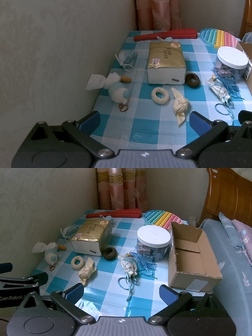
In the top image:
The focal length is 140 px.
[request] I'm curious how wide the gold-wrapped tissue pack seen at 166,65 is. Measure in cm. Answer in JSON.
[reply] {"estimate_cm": 9.0}
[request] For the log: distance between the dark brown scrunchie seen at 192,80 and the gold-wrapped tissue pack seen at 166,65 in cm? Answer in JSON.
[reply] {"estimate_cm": 9.4}
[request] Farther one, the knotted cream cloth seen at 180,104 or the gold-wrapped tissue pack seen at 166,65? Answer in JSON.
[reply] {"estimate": "gold-wrapped tissue pack"}
